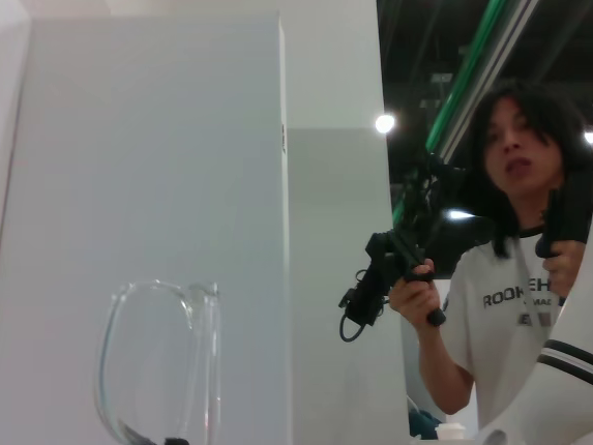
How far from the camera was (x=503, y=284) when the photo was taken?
116.2 cm

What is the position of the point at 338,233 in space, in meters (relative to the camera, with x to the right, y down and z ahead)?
(0.122, 0.031, 1.803)

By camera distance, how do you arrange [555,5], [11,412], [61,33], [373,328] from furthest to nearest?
[555,5] → [373,328] → [61,33] → [11,412]

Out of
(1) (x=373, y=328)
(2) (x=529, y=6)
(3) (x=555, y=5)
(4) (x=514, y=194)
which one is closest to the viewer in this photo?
(4) (x=514, y=194)

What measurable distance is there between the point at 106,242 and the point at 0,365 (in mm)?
192

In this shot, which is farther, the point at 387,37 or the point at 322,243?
the point at 387,37

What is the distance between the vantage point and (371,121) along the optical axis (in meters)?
1.902

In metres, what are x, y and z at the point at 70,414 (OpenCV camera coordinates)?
(-0.271, 0.231, 0.765)

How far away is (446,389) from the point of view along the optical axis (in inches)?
45.63

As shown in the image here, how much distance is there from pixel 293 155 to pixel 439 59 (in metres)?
2.753

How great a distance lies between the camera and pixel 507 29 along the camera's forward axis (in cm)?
316.9

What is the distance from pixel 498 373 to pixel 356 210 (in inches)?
30.31

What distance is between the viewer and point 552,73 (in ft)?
14.637

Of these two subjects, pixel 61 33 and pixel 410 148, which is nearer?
pixel 61 33

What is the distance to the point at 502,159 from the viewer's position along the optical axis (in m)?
1.123

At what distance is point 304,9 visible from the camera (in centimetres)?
202.0

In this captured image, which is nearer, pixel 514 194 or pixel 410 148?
pixel 514 194

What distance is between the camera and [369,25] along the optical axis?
2008 millimetres

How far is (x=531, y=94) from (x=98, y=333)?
806mm

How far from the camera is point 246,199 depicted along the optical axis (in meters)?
0.837

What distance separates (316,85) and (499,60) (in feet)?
6.013

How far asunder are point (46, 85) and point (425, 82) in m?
3.847

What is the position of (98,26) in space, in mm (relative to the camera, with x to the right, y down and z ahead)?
(-280, -278, 905)
